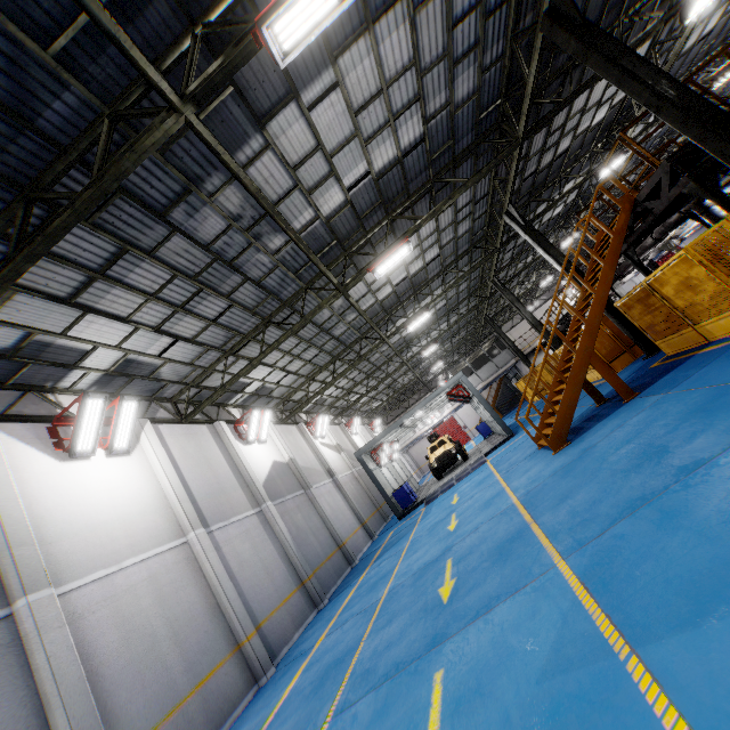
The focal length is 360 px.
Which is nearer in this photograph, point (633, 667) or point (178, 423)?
point (633, 667)

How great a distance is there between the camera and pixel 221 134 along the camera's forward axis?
23.6ft

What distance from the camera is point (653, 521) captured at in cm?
408

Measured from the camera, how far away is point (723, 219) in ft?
27.0

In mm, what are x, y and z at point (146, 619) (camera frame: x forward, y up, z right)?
(7863, -5492, -4706)

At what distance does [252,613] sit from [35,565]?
569cm

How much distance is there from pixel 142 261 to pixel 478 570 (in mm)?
9429

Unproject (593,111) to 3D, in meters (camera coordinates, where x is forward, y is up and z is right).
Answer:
(15.75, 10.95, 9.87)

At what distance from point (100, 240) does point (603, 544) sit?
9928 millimetres

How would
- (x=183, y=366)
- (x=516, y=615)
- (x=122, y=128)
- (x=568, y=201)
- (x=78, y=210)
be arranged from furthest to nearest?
(x=568, y=201), (x=183, y=366), (x=122, y=128), (x=78, y=210), (x=516, y=615)

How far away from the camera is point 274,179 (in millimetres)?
8758

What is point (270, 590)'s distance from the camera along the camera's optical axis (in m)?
11.5

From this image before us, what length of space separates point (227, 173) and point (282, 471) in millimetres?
12994

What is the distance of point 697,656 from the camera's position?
2396 mm

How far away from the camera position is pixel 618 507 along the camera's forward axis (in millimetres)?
4910

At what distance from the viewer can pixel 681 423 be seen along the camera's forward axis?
6.00m

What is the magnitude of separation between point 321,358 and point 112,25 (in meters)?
15.7

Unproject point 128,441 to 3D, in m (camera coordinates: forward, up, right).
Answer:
(10.20, -2.15, -6.61)

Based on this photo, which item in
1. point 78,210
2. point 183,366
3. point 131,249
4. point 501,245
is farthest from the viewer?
point 501,245

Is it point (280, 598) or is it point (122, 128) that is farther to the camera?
point (280, 598)

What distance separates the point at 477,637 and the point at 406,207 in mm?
12406

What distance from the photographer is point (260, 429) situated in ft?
55.7

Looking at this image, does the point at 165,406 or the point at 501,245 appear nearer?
the point at 165,406
